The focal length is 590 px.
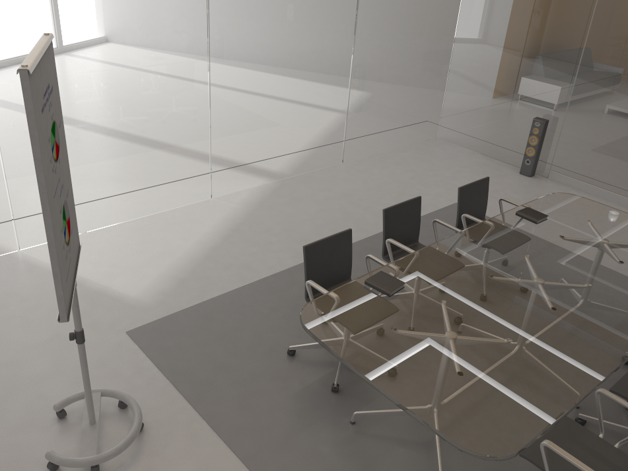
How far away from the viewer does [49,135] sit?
7.62 ft

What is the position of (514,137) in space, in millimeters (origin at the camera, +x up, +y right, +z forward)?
(1229, 2525, 7366)

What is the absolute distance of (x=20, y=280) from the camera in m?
4.51

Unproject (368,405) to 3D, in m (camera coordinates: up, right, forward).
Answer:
(-1.04, 0.34, 3.60)

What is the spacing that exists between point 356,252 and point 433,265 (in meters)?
1.57

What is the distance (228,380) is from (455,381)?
1540mm

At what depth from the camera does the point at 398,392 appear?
2.68 metres

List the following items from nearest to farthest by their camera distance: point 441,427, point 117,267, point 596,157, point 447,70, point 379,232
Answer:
point 441,427
point 117,267
point 379,232
point 596,157
point 447,70

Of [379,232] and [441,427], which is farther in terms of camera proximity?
[379,232]

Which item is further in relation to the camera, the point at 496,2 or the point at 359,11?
the point at 496,2

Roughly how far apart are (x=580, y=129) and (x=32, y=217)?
5794 mm

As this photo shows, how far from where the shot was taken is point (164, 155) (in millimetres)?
5448

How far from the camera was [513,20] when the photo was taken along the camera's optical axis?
6.96m

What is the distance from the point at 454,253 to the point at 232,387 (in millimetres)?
1673

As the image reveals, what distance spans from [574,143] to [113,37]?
202 inches

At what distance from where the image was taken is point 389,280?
3.46 m

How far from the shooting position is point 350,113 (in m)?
6.90

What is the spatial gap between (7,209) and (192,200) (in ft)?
5.64

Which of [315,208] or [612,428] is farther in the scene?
[315,208]

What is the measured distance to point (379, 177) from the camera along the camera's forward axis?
6838 millimetres

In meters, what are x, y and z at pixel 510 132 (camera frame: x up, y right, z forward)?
(1.30, 2.48, 7.39)

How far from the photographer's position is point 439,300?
3365 millimetres

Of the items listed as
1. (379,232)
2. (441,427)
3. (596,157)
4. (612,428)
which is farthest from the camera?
(596,157)
